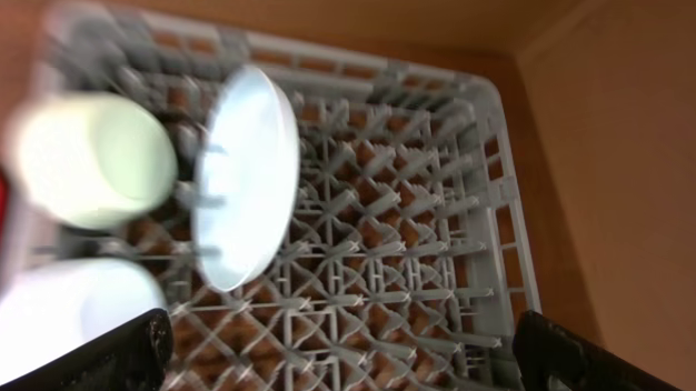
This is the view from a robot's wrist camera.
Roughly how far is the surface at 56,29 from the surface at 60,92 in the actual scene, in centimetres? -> about 5.5 centimetres
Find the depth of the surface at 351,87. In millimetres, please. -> about 457 millimetres
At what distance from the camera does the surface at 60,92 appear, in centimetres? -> about 31.0 centimetres
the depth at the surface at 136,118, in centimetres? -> about 30.9 centimetres
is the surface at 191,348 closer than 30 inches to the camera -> yes
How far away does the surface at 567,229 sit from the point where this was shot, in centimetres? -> about 58.1 centimetres
